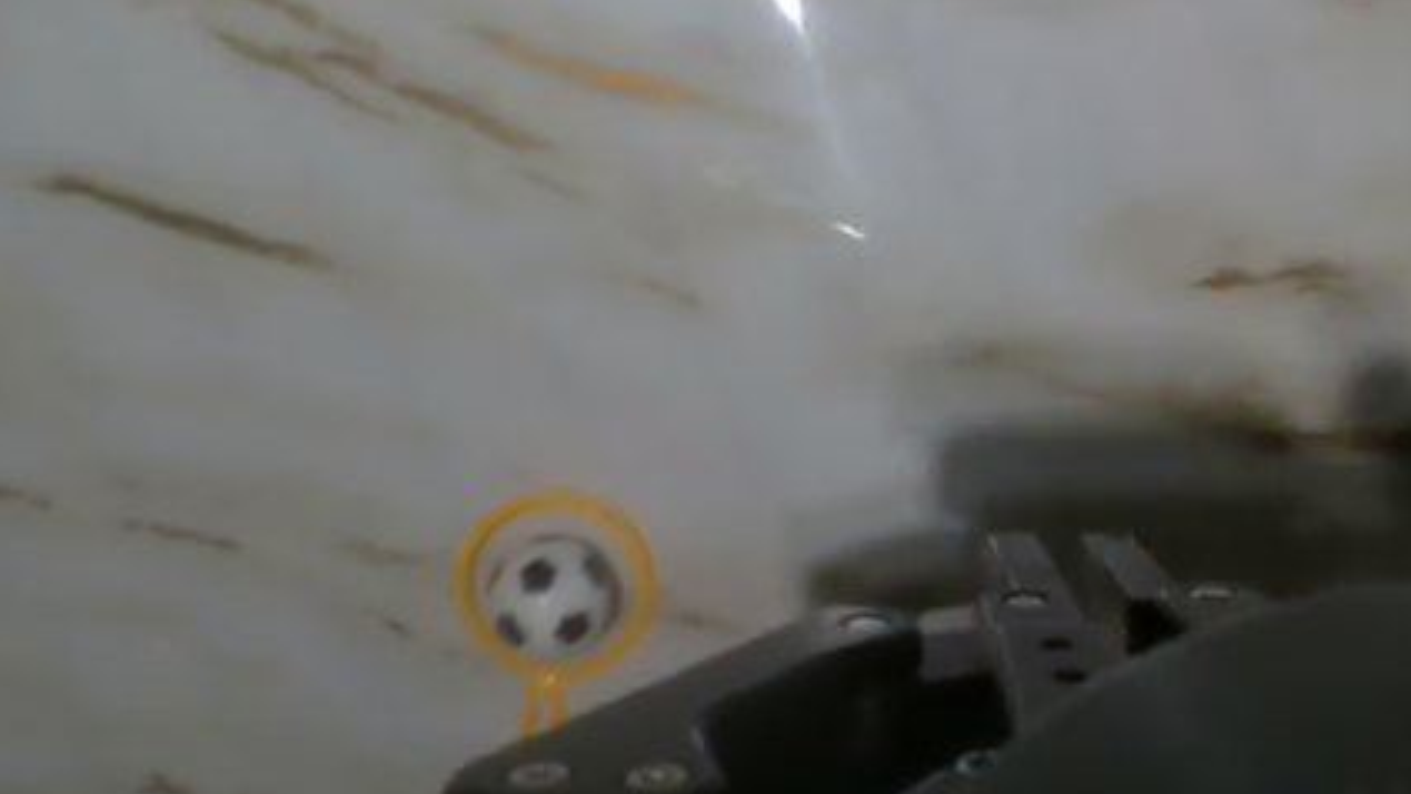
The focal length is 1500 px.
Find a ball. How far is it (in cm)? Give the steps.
Location: (552, 582)
Edges: (485, 597), (618, 597)
Size in the image = 618 - 485 = 133 px
Actual size ~ 3.8 cm
Depth = focal length * actual size / size in the image = 1500 * 3.8 / 133 = 42.9 cm
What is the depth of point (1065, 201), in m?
0.449
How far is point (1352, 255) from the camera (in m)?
0.447
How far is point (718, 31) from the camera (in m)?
0.450
